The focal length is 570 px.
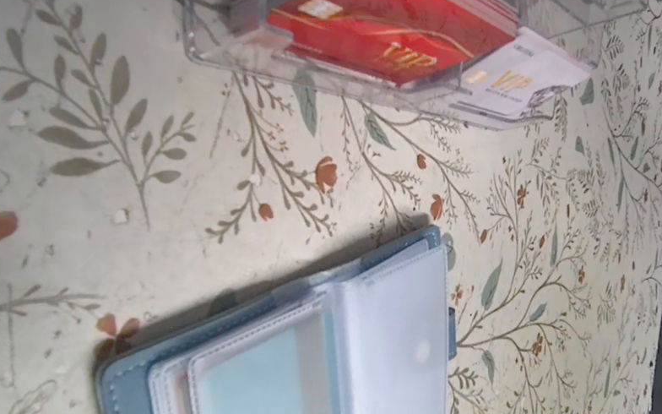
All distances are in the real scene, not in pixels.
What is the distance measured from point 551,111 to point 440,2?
0.230m

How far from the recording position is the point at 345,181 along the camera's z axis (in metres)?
0.223

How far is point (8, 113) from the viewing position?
14.1 centimetres

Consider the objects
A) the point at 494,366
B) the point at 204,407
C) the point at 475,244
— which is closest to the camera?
the point at 204,407

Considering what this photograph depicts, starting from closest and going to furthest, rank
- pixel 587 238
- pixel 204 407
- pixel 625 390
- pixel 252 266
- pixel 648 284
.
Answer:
pixel 204 407, pixel 252 266, pixel 587 238, pixel 625 390, pixel 648 284

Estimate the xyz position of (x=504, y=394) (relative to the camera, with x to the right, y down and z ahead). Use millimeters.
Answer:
(111, 111, 341)

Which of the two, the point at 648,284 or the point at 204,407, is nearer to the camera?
the point at 204,407

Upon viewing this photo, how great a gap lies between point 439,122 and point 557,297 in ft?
0.661

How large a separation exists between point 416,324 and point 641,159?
0.432 metres

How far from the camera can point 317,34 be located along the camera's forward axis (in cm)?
18.0

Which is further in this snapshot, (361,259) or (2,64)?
(361,259)

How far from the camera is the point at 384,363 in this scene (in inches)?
8.81

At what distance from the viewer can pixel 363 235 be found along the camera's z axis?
0.764ft

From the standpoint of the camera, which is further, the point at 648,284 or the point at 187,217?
the point at 648,284

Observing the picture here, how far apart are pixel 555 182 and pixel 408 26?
0.243 metres

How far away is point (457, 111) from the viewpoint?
10.44 inches

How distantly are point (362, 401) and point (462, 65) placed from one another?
12.7 centimetres

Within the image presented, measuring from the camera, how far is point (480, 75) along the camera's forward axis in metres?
0.235

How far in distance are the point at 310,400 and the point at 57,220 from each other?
97 millimetres

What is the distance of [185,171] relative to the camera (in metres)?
0.173

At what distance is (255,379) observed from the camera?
18.1 cm

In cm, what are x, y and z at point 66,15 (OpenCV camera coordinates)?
(-6.0, -4.1, 14.8)

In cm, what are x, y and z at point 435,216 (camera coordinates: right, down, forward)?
(5.2, 0.5, 27.2)
